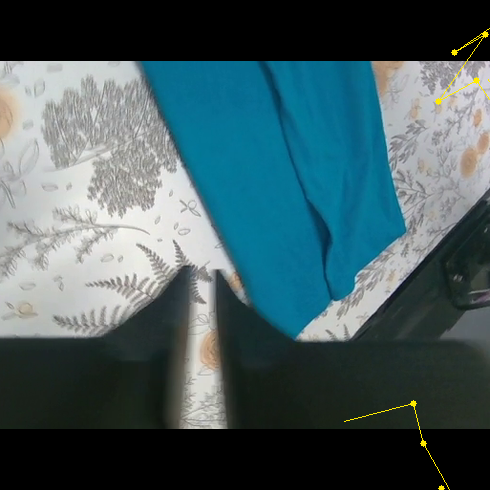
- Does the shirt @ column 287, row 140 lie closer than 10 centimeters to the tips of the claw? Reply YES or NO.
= NO.
